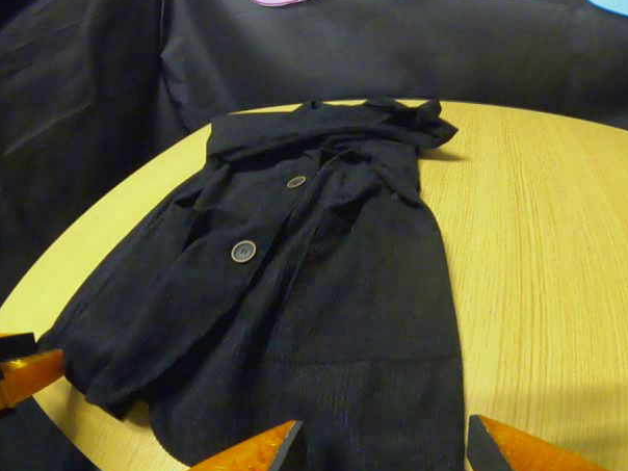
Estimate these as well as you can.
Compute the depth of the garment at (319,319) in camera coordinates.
20.5 centimeters
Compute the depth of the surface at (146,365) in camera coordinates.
19.4 centimeters
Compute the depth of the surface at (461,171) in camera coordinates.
33.8 centimeters
